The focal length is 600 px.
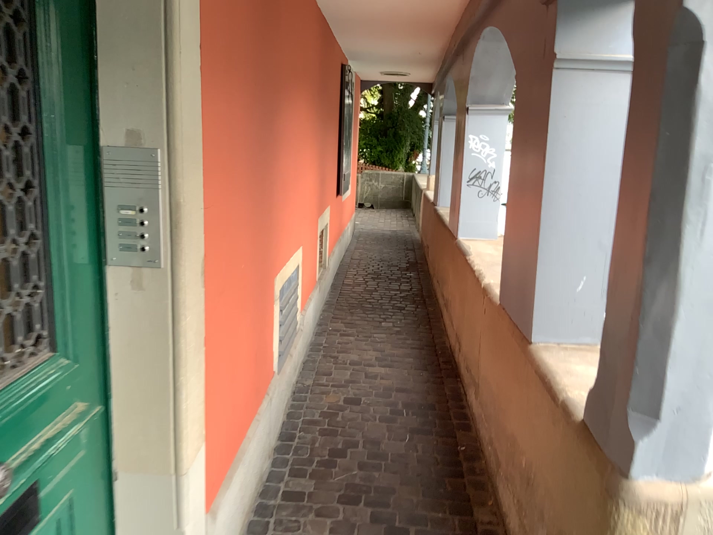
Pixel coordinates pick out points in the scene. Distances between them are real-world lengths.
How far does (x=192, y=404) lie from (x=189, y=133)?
2.25ft

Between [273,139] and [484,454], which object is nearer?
[273,139]

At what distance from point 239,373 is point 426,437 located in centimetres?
121

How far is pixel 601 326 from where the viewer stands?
203cm

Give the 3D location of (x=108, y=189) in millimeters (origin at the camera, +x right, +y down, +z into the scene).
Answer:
(-567, -183, 1396)

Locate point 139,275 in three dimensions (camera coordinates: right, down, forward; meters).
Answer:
(-0.51, 0.02, 1.43)

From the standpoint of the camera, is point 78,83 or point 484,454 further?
point 484,454

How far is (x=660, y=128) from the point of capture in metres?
1.17

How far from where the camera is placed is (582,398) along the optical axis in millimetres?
1558

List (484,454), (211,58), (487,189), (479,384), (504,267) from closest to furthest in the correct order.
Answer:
(211,58)
(504,267)
(484,454)
(479,384)
(487,189)

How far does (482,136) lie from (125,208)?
128 inches

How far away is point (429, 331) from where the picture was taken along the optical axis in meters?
4.44

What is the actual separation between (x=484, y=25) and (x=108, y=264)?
114 inches

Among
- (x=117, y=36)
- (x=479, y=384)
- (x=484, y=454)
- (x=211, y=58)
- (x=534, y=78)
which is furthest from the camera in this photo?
(x=479, y=384)

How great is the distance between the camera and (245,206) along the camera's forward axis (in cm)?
202

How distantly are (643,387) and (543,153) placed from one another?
1.01m

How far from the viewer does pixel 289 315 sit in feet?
10.6

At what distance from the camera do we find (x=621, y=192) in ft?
4.32

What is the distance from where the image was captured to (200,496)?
165 centimetres

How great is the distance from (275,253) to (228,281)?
88 cm

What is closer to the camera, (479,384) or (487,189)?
(479,384)

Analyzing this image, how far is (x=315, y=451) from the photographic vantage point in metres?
2.70

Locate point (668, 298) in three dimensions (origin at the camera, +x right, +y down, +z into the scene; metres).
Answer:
(0.64, 0.06, 1.20)
